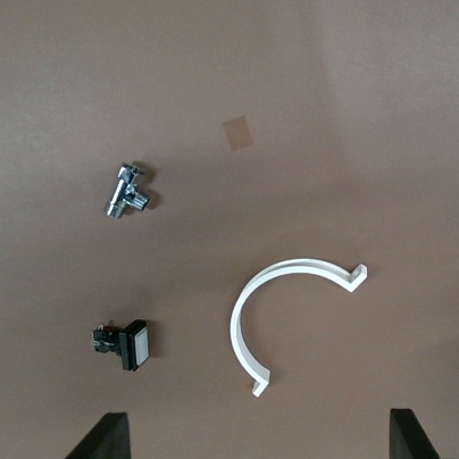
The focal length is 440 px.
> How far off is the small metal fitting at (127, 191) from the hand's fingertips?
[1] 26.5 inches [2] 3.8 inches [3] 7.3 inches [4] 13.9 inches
[4]
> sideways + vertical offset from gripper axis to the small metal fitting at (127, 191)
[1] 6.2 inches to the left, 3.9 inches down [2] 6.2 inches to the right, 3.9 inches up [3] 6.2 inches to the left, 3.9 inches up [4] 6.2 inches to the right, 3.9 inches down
[3]
